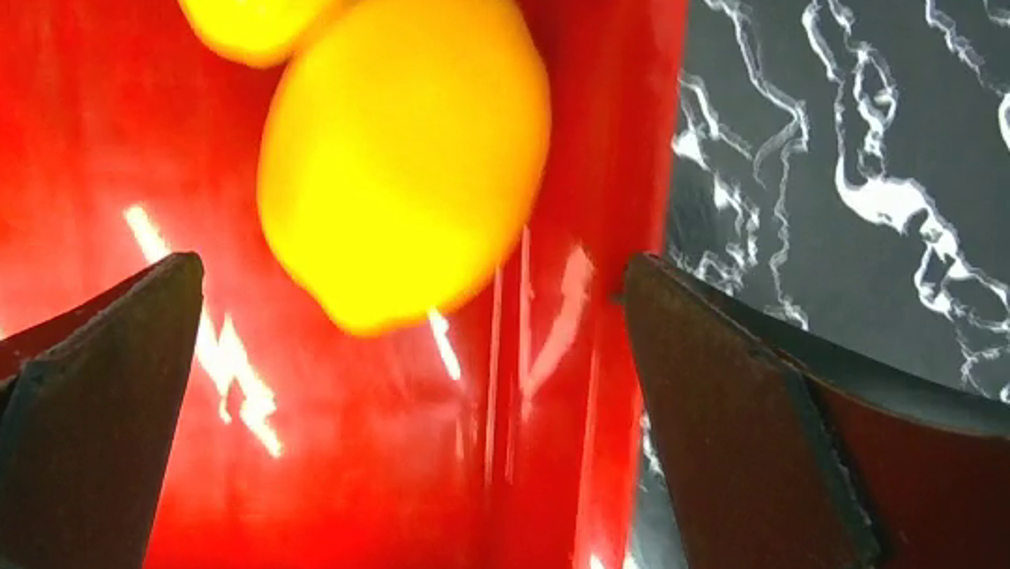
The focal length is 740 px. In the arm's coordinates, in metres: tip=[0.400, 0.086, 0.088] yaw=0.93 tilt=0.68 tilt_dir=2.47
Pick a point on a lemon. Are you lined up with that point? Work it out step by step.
Lemon: pixel (404, 137)
Where the gripper would land if lowered straight down: (409, 251)
Error right in the picture ≈ -0.001 m
Error up in the picture ≈ 0.026 m
Picture right, in the arm's axes = (cos(yaw), sin(yaw)) = (cos(0.93), sin(0.93)) = (0.598, 0.802)
Picture up, in the arm's axes = (-sin(yaw), cos(yaw)) = (-0.802, 0.598)
Move = error right * picture right + error up * picture up = -0.001 * (0.598, 0.802) + 0.026 * (-0.802, 0.598) = (-0.021, 0.015) m
Goal = tip + move = (0.400, 0.086) + (-0.021, 0.015) = (0.379, 0.101) m
Distance to move = sqrt((-0.021)^2 + 0.015^2) = 0.026 m
Lined up (within 0.02 m)? 0.026 >= 0.02, so no
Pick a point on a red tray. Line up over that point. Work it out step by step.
Red tray: pixel (27, 122)
Where the gripper would land if lowered straight down: (409, 251)
Error right in the picture ≈ -0.109 m
Error up in the picture ≈ 0.024 m
Picture right, in the arm's axes = (cos(yaw), sin(yaw)) = (cos(0.93), sin(0.93)) = (0.598, 0.802)
Picture up, in the arm's axes = (-sin(yaw), cos(yaw)) = (-0.802, 0.598)
Move = error right * picture right + error up * picture up = -0.109 * (0.598, 0.802) + 0.024 * (-0.802, 0.598) = (-0.084, -0.073) m
Goal = tip + move = (0.400, 0.086) + (-0.084, -0.073) = (0.316, 0.013) m
Distance to move = sqrt((-0.084)^2 + (-0.073)^2) = 0.111 m
Lined up before the move (within 0.02 m)? 0.111 >= 0.02, so no
